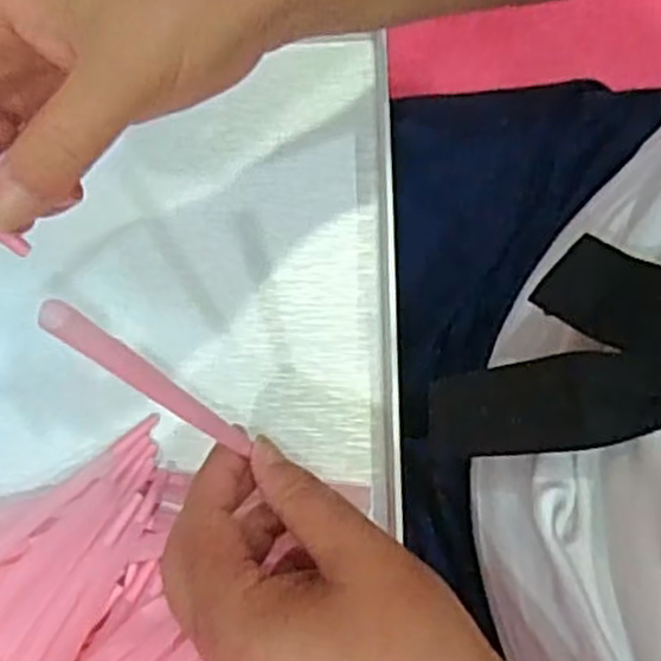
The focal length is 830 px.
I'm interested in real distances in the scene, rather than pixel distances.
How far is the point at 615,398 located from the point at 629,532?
4.1 centimetres

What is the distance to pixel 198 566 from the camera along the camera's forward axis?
0.931 feet

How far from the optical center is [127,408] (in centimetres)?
39.8

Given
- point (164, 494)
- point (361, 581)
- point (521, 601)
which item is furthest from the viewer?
point (164, 494)

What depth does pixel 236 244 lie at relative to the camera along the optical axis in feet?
1.36

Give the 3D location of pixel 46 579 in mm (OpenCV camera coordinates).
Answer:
(-125, 110, 363)

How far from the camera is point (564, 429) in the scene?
0.28m

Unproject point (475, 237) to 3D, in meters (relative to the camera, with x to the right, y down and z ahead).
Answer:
(0.066, -0.044, 0.395)

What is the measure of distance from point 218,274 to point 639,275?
198 mm

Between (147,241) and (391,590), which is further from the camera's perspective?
(147,241)

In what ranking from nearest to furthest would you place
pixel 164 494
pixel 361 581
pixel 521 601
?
pixel 361 581
pixel 521 601
pixel 164 494

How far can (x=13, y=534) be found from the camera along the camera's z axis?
0.37 metres

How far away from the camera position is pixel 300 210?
416 mm

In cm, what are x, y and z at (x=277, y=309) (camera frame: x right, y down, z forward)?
(-2.6, -1.1, 40.6)

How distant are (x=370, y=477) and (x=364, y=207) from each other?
0.13 metres

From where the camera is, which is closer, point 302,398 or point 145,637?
point 145,637

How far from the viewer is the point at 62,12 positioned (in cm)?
22.5

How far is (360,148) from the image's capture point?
0.42 m

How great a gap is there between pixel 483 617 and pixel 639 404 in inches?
5.38

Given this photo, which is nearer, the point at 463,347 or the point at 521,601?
the point at 521,601

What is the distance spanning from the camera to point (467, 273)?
39.7cm

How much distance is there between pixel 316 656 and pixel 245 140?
0.843ft

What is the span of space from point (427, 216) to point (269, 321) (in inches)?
3.55
